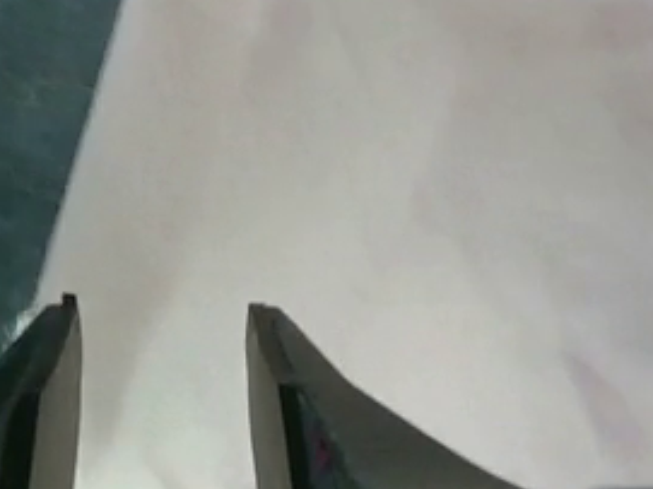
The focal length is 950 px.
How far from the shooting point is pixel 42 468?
0.094m

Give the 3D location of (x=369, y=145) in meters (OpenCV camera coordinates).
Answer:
(0.009, -0.022, 0.212)

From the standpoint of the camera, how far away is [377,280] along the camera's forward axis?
22.1 centimetres

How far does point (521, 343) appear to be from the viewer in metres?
0.210

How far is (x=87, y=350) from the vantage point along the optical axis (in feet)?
0.889

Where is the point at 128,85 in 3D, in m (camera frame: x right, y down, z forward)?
(-0.051, -0.041, 0.237)

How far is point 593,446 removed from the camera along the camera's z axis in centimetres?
20.9

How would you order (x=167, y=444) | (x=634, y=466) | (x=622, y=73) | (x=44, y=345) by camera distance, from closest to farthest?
(x=44, y=345)
(x=622, y=73)
(x=634, y=466)
(x=167, y=444)

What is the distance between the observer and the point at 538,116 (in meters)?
0.194

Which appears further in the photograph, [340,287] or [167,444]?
[167,444]

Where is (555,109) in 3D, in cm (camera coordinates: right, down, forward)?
(4.4, -2.7, 19.2)

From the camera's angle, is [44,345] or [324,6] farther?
[324,6]

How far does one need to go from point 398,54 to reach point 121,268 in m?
0.101

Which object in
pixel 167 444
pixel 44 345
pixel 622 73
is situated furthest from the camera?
pixel 167 444

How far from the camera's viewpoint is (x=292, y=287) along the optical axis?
0.761 ft

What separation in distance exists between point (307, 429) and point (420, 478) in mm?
15

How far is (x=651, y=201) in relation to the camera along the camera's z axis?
18.9 cm

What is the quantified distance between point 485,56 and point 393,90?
2.1cm

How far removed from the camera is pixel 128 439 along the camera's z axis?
27.3cm

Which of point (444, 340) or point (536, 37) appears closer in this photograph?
point (536, 37)

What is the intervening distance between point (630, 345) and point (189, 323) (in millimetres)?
109

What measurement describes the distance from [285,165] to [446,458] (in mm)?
138

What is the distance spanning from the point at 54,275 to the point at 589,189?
152 millimetres
